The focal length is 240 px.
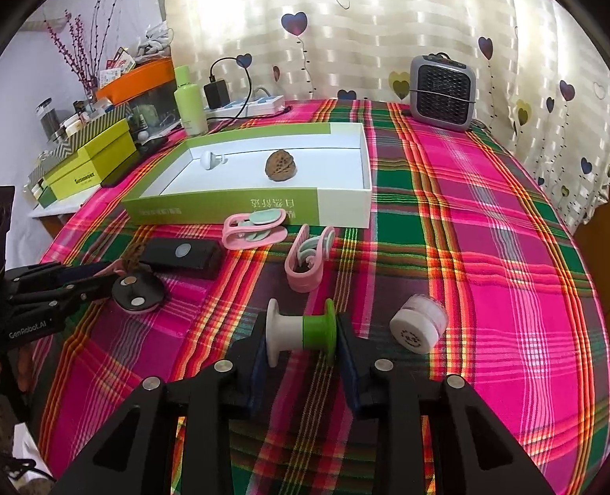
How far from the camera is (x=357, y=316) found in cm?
13.4

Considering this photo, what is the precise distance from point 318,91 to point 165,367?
620 mm

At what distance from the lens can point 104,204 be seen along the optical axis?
0.287 meters

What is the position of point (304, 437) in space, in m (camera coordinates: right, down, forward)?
(0.000, 0.090, 0.090)

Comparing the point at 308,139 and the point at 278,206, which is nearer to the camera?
the point at 278,206

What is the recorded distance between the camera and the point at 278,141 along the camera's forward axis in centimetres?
28.4

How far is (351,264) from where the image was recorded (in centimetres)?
16.0

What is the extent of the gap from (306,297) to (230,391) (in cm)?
8.5

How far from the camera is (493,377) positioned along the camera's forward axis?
0.091m

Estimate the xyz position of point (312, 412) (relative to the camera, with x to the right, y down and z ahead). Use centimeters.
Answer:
(0.4, 8.0, 9.9)

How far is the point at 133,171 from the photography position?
0.350 metres

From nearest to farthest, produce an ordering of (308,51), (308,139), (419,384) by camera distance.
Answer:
(419,384) < (308,139) < (308,51)

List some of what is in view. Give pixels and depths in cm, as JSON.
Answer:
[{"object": "green bottle", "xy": [189, 101], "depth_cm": 35.4}, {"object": "grey heater", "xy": [442, 93], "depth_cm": 29.7}, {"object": "white-and-green spool", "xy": [300, 337], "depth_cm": 10.0}, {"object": "small white round jar", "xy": [418, 323], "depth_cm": 10.0}, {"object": "green tray", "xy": [223, 209], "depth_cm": 18.8}, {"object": "power strip", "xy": [254, 104], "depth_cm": 43.1}]

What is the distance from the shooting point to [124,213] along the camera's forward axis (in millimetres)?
251

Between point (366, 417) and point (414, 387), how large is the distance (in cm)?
1.9

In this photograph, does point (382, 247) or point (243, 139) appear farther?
point (243, 139)

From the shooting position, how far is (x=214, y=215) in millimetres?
196

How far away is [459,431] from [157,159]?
486mm
